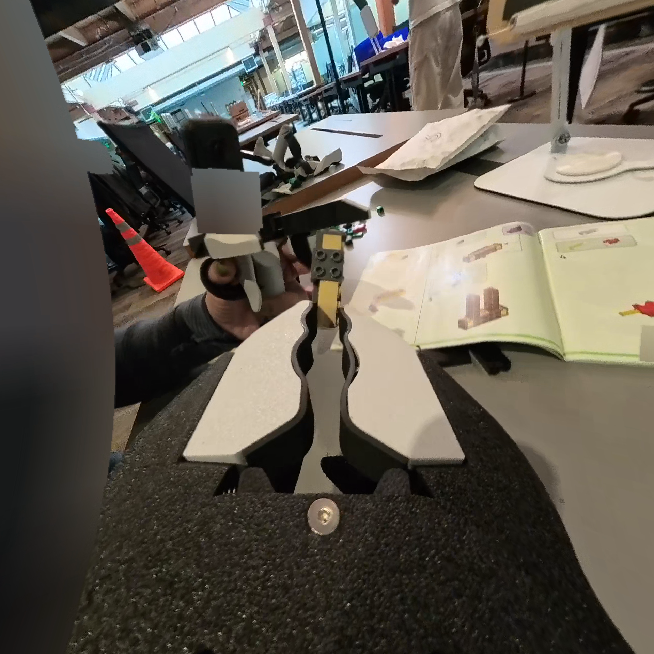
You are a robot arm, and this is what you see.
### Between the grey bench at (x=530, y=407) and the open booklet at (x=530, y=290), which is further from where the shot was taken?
the open booklet

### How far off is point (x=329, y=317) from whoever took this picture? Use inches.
5.4 in

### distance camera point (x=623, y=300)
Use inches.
8.3 in

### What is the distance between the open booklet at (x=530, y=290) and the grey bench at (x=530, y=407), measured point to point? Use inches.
4.1 in

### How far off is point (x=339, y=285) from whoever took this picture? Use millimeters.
140 mm

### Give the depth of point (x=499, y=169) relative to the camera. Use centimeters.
43.2 cm

